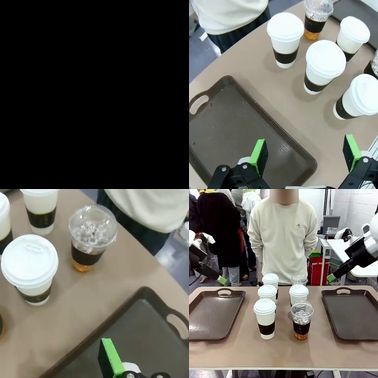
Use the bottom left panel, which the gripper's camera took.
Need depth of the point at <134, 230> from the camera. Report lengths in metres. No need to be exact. 0.67 metres.
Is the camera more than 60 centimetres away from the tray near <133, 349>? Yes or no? No.
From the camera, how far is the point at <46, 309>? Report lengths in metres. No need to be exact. 0.41 metres.
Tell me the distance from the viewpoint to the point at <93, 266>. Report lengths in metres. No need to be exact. 0.46 metres.
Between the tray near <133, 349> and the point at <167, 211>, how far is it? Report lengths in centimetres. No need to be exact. 43 centimetres.
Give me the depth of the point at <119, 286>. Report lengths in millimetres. 469 millimetres.
